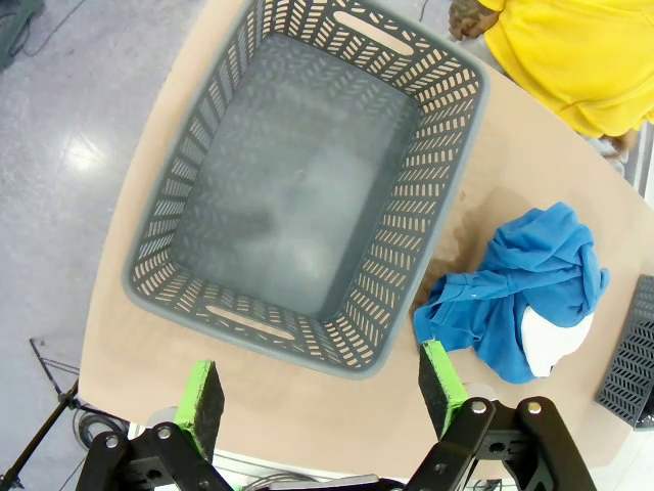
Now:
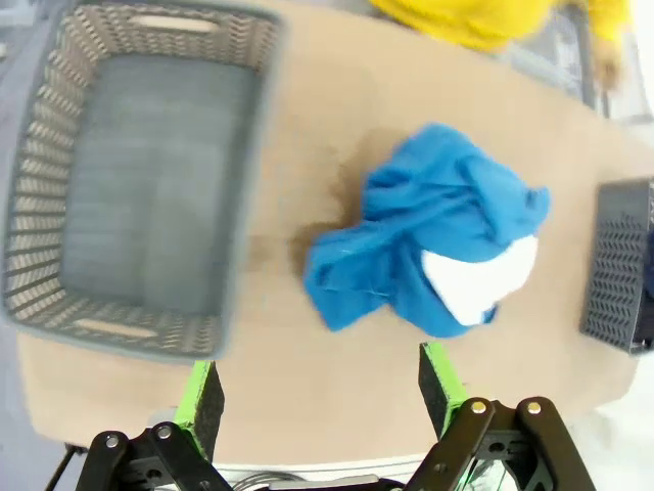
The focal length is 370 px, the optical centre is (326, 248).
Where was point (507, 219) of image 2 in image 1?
[593, 296]
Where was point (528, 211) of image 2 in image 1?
[599, 289]
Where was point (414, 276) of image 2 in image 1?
[510, 327]
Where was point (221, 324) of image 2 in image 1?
[377, 344]
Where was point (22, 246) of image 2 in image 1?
[161, 212]
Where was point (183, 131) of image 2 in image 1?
[342, 138]
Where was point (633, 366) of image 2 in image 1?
[623, 439]
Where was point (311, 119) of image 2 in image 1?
hidden
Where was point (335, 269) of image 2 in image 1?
[444, 305]
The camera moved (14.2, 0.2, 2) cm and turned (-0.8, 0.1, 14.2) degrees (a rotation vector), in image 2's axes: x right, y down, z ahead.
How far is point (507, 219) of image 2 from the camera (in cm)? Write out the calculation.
Match in image 1: (593, 296)
Lens distortion: too large to triangulate
Estimated depth ≈ 33.0 cm
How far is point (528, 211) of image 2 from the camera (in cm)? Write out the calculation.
Match in image 1: (599, 289)
Lens distortion: too large to triangulate
Estimated depth ≈ 39.8 cm
